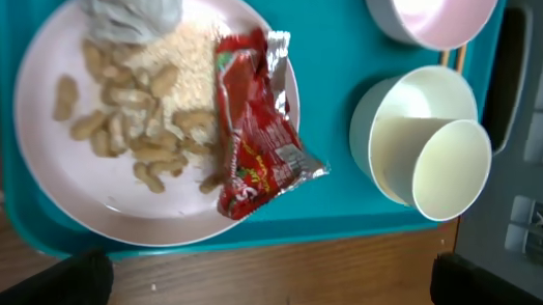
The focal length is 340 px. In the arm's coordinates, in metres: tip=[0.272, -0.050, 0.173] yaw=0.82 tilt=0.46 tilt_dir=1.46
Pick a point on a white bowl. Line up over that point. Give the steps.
White bowl: pixel (386, 129)
Going straight down, the gripper lands at: (187, 151)
Error right in the picture ≈ 0.154 m
Error up in the picture ≈ 0.014 m
Picture right, in the arm's axes = (cos(yaw), sin(yaw)) = (cos(0.82), sin(0.82)) = (0.682, 0.731)
Picture up, in the arm's axes = (-sin(yaw), cos(yaw)) = (-0.731, 0.682)
Move = error right × picture right + error up × picture up = 0.154 × (0.682, 0.731) + 0.014 × (-0.731, 0.682) = (0.095, 0.122) m
New position = tip + move = (0.272, -0.050) + (0.095, 0.122) = (0.367, 0.072) m
Length of the move = √(0.095² + 0.122²) = 0.155 m
Lined up to begin with (within 0.02 m)? 0.155 ≥ 0.02, so no
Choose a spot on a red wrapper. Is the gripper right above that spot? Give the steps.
Red wrapper: pixel (256, 125)
Going straight down, the gripper lands at: (187, 151)
Error right in the picture ≈ 0.045 m
Error up in the picture ≈ 0.020 m
Picture right, in the arm's axes = (cos(yaw), sin(yaw)) = (cos(0.82), sin(0.82)) = (0.682, 0.731)
Picture up, in the arm's axes = (-sin(yaw), cos(yaw)) = (-0.731, 0.682)
Move = error right × picture right + error up × picture up = 0.045 × (0.682, 0.731) + 0.020 × (-0.731, 0.682) = (0.016, 0.047) m
New position = tip + move = (0.272, -0.050) + (0.016, 0.047) = (0.288, -0.003) m
Length of the move = √(0.016² + 0.047²) = 0.050 m
Lined up (within 0.02 m)? 0.050 ≥ 0.02, so no
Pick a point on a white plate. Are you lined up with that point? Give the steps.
White plate: pixel (69, 177)
Going straight down, the gripper lands at: (187, 151)
Error right in the picture ≈ -0.078 m
Error up in the picture ≈ -0.014 m
Picture right, in the arm's axes = (cos(yaw), sin(yaw)) = (cos(0.82), sin(0.82)) = (0.682, 0.731)
Picture up, in the arm's axes = (-sin(yaw), cos(yaw)) = (-0.731, 0.682)
Move = error right × picture right + error up × picture up = -0.078 × (0.682, 0.731) + (-0.014) × (-0.731, 0.682) = (-0.043, -0.067) m
New position = tip + move = (0.272, -0.050) + (-0.043, -0.067) = (0.229, -0.117) m
Length of the move = √((-0.043)² + (-0.067)²) = 0.080 m
Lined up (within 0.02 m)? 0.080 ≥ 0.02, so no
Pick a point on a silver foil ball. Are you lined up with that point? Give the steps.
Silver foil ball: pixel (127, 4)
Going straight down, the gripper lands at: (187, 151)
Error right in the picture ≈ -0.034 m
Error up in the picture ≈ 0.092 m
Picture right, in the arm's axes = (cos(yaw), sin(yaw)) = (cos(0.82), sin(0.82)) = (0.682, 0.731)
Picture up, in the arm's axes = (-sin(yaw), cos(yaw)) = (-0.731, 0.682)
Move = error right × picture right + error up × picture up = -0.034 × (0.682, 0.731) + 0.092 × (-0.731, 0.682) = (-0.090, 0.038) m
New position = tip + move = (0.272, -0.050) + (-0.090, 0.038) = (0.182, -0.012) m
Length of the move = √((-0.090)² + 0.038²) = 0.098 m
Lined up (within 0.02 m)? 0.098 ≥ 0.02, so no
